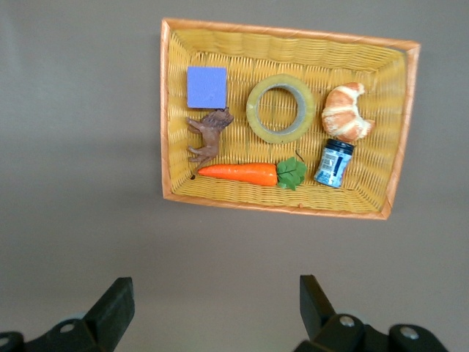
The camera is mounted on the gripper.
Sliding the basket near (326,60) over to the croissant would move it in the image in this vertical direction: down.
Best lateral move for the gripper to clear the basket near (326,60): left.
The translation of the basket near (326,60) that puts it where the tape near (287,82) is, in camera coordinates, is 68 mm left, 43 mm down and 18 mm back.
